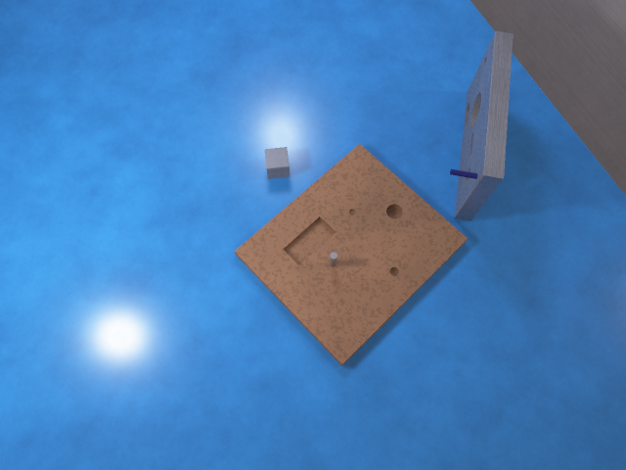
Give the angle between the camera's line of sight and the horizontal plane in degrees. 69°.
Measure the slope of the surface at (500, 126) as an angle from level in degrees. 0°.
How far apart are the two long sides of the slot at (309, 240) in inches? 1 in.
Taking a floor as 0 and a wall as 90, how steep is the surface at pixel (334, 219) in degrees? 1°.
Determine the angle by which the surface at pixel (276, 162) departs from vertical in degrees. 89°.
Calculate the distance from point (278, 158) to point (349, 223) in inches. 5 in.
